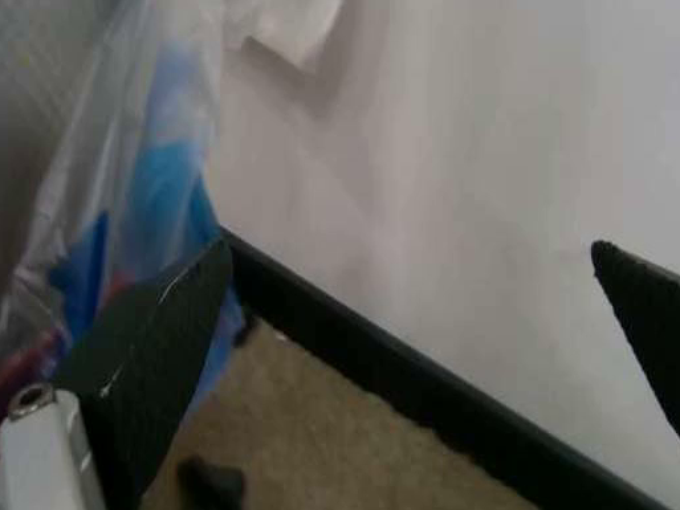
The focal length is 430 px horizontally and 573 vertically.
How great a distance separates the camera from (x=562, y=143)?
261mm

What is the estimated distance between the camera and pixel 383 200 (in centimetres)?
33.0

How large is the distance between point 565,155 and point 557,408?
0.460ft

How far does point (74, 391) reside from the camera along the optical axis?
0.07 meters

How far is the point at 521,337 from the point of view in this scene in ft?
1.00

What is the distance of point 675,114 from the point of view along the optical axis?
0.23m

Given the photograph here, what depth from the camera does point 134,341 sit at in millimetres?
80

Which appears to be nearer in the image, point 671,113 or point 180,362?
point 180,362

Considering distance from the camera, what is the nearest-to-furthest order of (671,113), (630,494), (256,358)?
(671,113)
(630,494)
(256,358)

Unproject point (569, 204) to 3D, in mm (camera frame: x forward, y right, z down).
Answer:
(268, 148, -24)

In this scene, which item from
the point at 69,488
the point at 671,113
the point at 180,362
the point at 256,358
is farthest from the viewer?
the point at 256,358

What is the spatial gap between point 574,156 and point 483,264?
8.1cm

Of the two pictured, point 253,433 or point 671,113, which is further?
point 253,433

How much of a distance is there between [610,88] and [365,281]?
201 millimetres

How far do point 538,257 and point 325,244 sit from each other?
16.8 centimetres

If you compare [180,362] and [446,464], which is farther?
[446,464]

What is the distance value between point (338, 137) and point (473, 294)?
13.7 centimetres

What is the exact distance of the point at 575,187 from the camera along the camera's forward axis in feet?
0.86

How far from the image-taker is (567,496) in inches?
12.20

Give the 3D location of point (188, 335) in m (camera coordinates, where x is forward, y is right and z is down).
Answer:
(0.098, -0.034, 0.014)

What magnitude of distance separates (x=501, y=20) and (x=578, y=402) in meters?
0.20

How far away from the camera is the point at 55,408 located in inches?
2.73

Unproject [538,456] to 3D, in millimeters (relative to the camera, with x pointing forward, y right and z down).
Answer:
(314, 149, 113)
